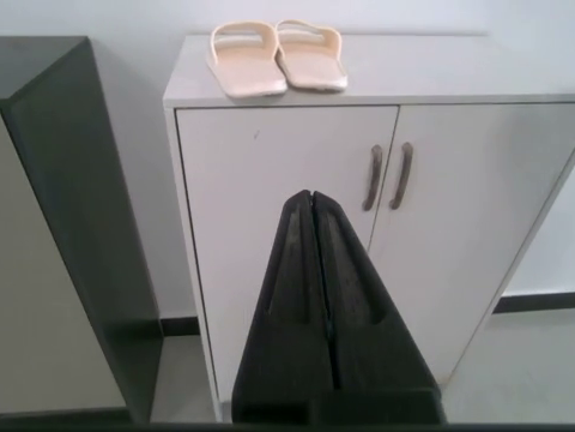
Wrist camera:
| nearer of the point at 429,178 and the point at 86,119 | the point at 429,178 |
| direct distance the point at 429,178–the point at 86,119 | 48.9cm |
| the point at 557,277 z distance from camera | 105.1cm |
